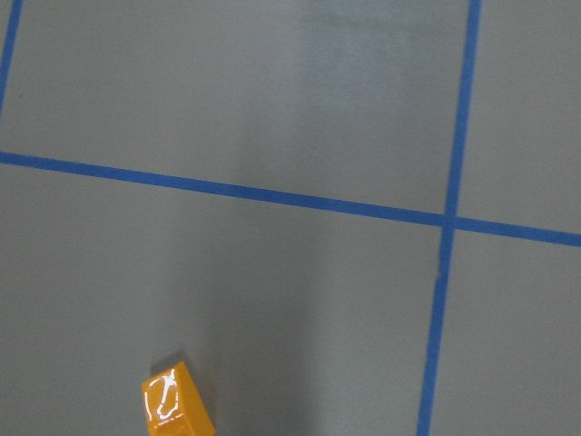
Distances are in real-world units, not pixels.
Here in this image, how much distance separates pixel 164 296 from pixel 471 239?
10.11 inches

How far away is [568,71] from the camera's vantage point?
0.339 meters

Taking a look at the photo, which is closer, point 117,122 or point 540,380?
point 540,380

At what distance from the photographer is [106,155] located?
36.4 centimetres

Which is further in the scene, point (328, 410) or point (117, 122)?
point (117, 122)

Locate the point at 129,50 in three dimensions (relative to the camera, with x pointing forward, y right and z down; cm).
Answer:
(36.8, -14.2, -14.6)

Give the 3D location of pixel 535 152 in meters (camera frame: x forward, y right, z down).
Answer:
(0.337, 0.196, -0.052)

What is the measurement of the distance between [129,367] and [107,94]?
0.773 feet

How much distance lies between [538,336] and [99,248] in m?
0.367

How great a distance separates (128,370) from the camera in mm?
352

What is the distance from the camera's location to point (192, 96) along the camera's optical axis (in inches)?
14.23

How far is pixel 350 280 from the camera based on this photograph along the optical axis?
34.3 centimetres

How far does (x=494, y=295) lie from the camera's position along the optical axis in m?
0.334

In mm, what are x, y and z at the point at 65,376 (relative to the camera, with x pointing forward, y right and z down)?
(355, -191, 136)

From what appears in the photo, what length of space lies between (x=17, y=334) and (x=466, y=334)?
1.231 ft

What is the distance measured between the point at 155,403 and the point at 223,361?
0.060 m

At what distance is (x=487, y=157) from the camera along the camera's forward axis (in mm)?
340

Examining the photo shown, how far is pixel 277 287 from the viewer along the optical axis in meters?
0.347

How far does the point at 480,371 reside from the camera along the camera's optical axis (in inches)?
13.04

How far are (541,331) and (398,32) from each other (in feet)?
0.880
